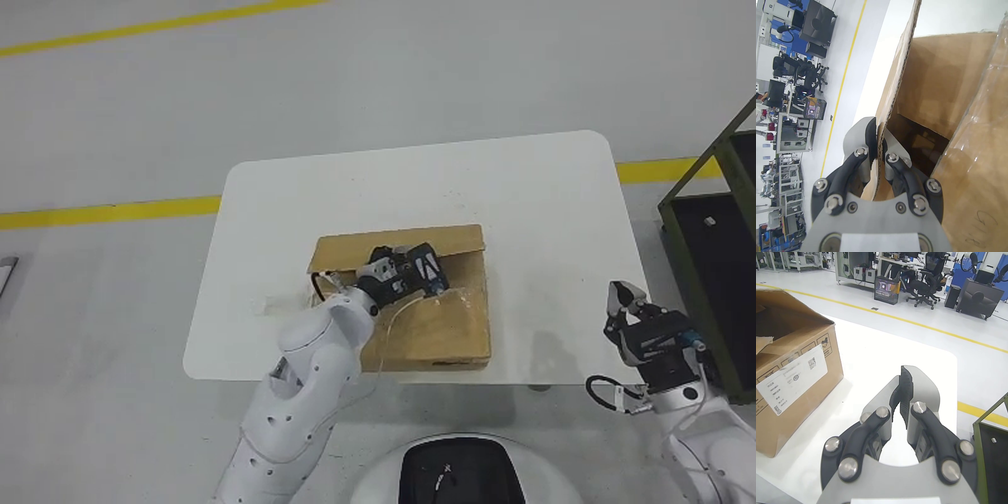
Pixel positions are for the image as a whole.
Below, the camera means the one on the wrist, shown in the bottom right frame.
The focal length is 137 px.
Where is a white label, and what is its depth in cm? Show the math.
Pixel: (791, 376)
Edge pixels: (765, 401), (824, 358)
Apparent span = √((824 − 765)² + (401 − 358)²) = 73 px
True span ≈ 12.9 cm
Distance = focal length × true span / apparent span = 137 × 12.9 / 73 = 24.2 cm
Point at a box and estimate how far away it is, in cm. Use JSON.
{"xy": [783, 367], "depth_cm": 21.2}
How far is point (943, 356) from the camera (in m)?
0.573
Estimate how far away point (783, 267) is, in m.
3.504
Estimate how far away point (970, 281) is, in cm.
286.0
